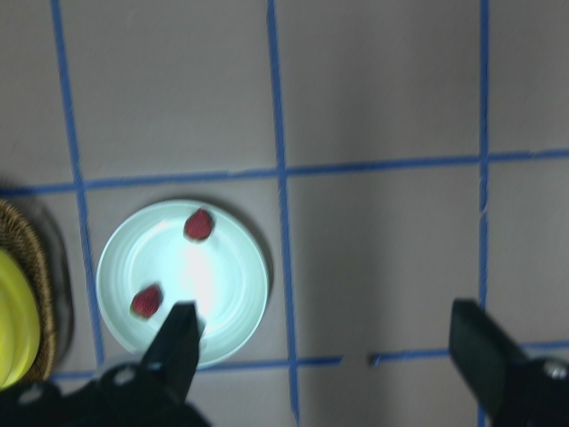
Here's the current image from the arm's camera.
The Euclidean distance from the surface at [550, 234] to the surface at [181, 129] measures 45.8cm.
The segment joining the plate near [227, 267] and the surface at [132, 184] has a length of 14.7cm.
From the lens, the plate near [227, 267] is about 50.3cm away.
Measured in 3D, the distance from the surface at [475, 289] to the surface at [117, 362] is 45.3cm.
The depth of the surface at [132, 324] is 50.9cm.
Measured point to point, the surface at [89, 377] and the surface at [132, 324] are 9.9cm apart.
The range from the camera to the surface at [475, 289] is 51.4cm.
